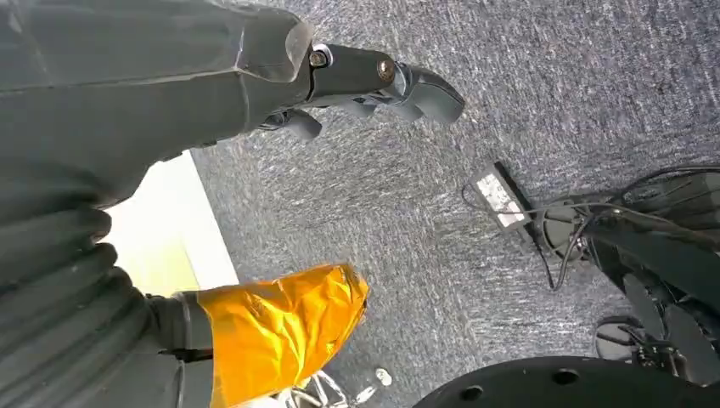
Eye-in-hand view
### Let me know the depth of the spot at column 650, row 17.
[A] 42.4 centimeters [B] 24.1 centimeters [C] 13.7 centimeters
[A] 42.4 centimeters

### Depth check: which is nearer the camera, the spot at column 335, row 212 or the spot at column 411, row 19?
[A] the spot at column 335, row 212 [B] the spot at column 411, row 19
[B] the spot at column 411, row 19

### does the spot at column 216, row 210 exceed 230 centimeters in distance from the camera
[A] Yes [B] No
[B] No

